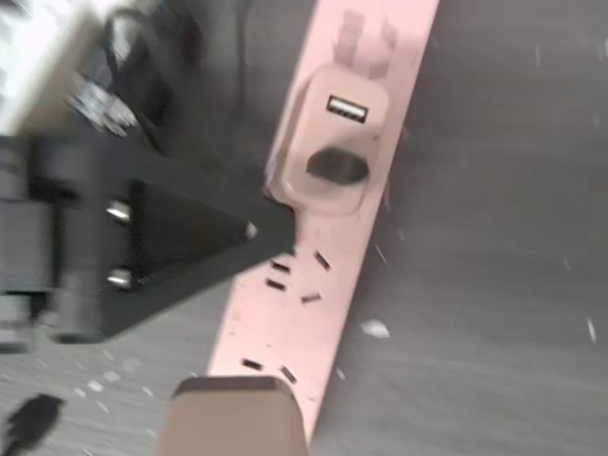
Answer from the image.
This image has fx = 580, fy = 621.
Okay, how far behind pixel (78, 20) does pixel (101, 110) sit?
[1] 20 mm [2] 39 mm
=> [2] 39 mm
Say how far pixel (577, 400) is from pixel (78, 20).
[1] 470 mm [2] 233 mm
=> [2] 233 mm
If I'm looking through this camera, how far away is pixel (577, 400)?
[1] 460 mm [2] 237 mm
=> [2] 237 mm
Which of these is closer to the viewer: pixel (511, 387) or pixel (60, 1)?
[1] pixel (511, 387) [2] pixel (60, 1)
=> [2] pixel (60, 1)
